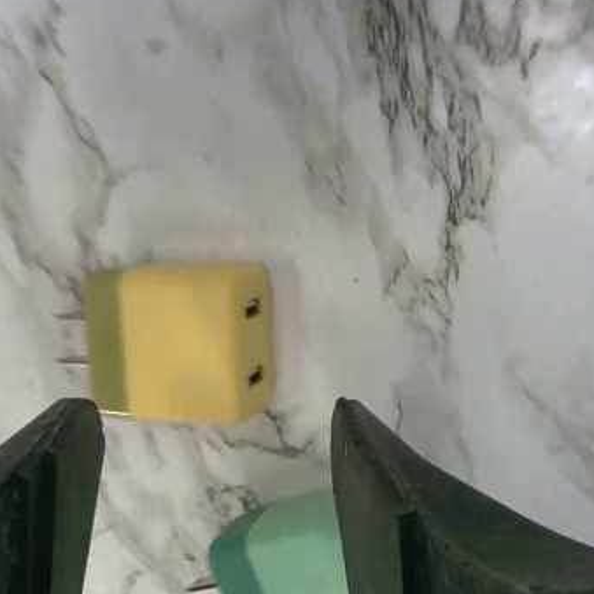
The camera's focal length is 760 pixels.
(1) Depth to the yellow cube-shaped plug, please. Roughly is fine. Reply in plain English.
Solution: Along the camera's viewing axis, the yellow cube-shaped plug is 19 cm out.
(2) The yellow cube-shaped plug: how wide? Roughly is fine. Reply in plain English.
Solution: The estimated width of the yellow cube-shaped plug is 5 cm.
